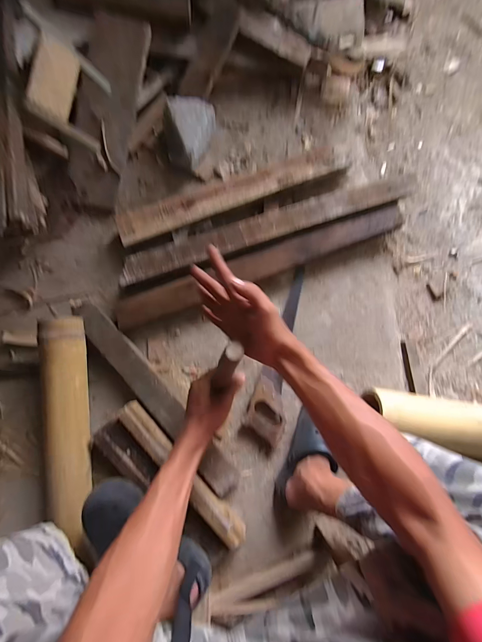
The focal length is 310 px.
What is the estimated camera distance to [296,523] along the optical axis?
2.216 feet

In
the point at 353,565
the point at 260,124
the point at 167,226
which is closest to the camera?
the point at 353,565

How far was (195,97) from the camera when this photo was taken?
2.513 ft

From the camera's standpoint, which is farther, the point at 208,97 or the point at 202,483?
the point at 208,97

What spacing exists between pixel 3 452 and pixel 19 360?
0.637 ft

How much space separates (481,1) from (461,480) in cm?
135.5

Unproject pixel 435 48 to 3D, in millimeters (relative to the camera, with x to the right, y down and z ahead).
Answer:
(561, -780, 933)

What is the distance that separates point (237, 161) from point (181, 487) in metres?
0.740

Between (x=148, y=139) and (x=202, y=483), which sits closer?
(x=202, y=483)

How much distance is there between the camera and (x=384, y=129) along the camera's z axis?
2.879ft

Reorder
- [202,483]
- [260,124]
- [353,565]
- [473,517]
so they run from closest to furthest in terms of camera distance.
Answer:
[473,517] < [353,565] < [202,483] < [260,124]

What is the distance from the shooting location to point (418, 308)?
0.804m

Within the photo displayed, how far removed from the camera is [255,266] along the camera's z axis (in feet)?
2.380

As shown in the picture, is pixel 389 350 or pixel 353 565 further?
pixel 389 350

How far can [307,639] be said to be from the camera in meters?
0.343

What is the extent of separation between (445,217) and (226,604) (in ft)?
3.544

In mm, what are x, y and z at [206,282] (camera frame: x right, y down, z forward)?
(-47, -51, 439)

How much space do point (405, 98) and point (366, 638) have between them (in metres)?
1.178

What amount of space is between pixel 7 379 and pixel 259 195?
70.1 cm

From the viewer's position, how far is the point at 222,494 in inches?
24.95

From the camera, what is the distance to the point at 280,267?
28.32 inches

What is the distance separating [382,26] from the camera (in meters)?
0.930

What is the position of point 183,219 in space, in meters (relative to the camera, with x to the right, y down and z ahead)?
(-0.131, -0.229, 0.738)
